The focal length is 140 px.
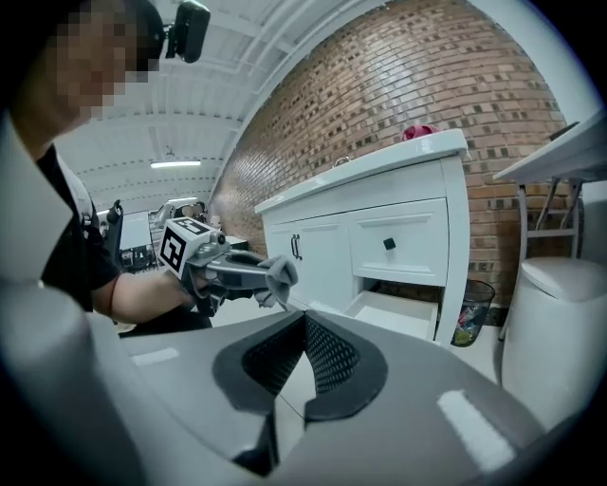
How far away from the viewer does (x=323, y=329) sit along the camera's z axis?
8.0 cm

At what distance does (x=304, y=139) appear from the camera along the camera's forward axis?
117.9 centimetres

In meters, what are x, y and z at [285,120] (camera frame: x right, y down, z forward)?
(-0.228, -1.388, 1.325)

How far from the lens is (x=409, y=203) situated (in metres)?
0.318

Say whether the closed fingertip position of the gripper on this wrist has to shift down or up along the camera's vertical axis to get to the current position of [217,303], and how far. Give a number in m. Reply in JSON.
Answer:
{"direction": "down", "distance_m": 0.048}

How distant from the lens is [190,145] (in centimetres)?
269.6

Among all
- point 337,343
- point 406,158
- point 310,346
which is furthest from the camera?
point 406,158

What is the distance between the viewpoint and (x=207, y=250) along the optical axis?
193 mm

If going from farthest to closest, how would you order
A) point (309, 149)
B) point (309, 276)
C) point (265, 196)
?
1. point (265, 196)
2. point (309, 149)
3. point (309, 276)

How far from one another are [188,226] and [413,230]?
0.489 m

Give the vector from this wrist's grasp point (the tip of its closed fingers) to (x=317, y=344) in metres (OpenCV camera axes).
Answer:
(0.015, 0.016, -0.021)

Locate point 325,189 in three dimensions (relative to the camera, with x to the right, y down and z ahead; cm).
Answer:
(7.4, -20.0, 51.6)

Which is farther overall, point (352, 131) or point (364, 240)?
point (352, 131)

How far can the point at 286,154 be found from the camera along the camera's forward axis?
4.604 ft

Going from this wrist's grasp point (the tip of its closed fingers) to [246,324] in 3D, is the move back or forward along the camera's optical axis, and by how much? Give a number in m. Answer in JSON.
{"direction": "back", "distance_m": 0.028}

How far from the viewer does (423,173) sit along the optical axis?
0.278 metres

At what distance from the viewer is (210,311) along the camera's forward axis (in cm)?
20.6

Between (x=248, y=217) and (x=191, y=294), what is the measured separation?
2.474 metres

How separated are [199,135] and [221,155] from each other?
3.328ft

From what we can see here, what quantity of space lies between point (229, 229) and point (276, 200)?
3.572 m

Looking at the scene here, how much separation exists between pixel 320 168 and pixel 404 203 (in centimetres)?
95.7

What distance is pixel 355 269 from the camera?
1.592 feet

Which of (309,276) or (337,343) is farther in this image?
(309,276)

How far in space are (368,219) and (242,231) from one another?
289.3 cm

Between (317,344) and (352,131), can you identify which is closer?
(317,344)

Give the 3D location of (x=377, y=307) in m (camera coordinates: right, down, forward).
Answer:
(0.260, 0.234, 0.462)

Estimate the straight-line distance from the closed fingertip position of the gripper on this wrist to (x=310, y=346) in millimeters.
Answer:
30
